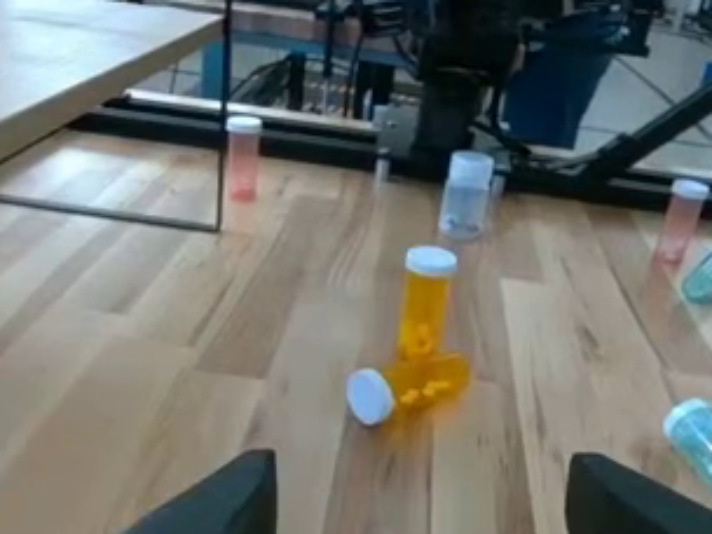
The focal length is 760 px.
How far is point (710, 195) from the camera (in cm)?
72.6
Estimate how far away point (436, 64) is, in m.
0.685
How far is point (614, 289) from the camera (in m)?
0.557
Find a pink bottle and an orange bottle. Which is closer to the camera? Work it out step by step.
Pink bottle: pixel (687, 190), depth ≈ 58.9 cm
Orange bottle: pixel (413, 385), depth ≈ 39.3 cm
Compare the depths: 39.3 < 58.9
Answer: orange bottle
